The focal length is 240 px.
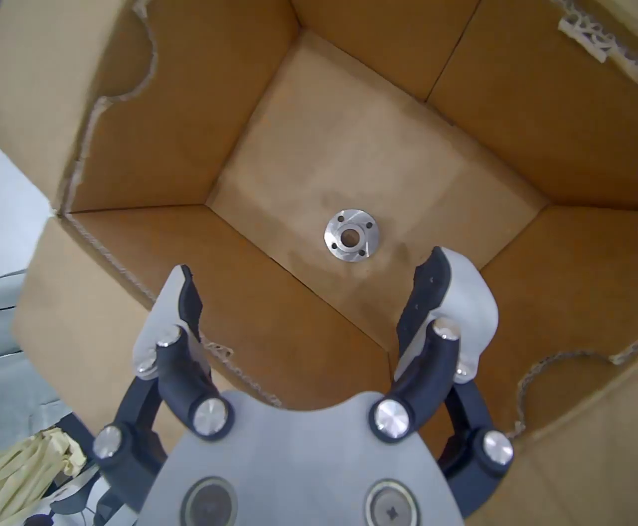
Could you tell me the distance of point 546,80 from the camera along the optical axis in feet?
0.329

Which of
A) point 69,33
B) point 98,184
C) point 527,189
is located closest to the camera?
point 69,33

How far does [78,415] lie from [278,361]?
160 mm

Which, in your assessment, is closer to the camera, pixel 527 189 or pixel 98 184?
pixel 98 184

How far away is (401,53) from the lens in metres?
0.165

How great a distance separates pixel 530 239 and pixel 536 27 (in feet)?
0.575

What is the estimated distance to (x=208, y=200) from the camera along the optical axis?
296mm

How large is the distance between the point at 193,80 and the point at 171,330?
187mm

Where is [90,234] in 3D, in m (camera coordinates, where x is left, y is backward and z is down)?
(0.151, -0.160, -0.014)

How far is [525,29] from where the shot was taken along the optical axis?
85 millimetres

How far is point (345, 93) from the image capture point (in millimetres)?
229

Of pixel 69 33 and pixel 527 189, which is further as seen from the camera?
pixel 527 189

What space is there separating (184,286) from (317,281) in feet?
0.627

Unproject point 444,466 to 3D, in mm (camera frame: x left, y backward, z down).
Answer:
(-41, -65, 63)

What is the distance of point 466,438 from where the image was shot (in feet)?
0.216

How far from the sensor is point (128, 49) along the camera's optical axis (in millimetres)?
127

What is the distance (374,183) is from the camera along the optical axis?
0.791ft

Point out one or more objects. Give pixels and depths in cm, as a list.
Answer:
- round metal flange (349, 235): 25.3 cm
